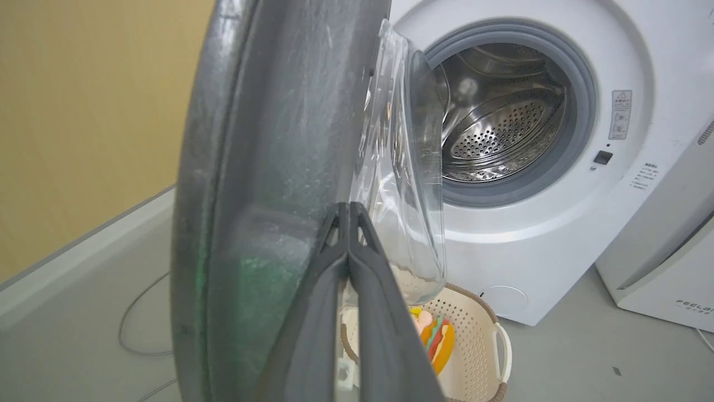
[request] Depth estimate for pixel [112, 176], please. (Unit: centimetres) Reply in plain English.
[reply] The camera is 74.5 cm from pixel [112, 176].
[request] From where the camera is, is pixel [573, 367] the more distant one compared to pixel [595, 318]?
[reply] Nope
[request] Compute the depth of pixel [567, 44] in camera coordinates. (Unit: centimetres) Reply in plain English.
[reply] It's roughly 38.6 cm from the lens.
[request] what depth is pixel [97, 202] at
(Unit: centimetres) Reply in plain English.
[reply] Roughly 72.7 cm from the viewpoint.
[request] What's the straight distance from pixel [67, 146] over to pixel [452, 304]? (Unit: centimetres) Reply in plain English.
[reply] roughly 97.8 cm
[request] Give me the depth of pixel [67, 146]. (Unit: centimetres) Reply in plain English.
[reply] Approximately 62.5 cm.
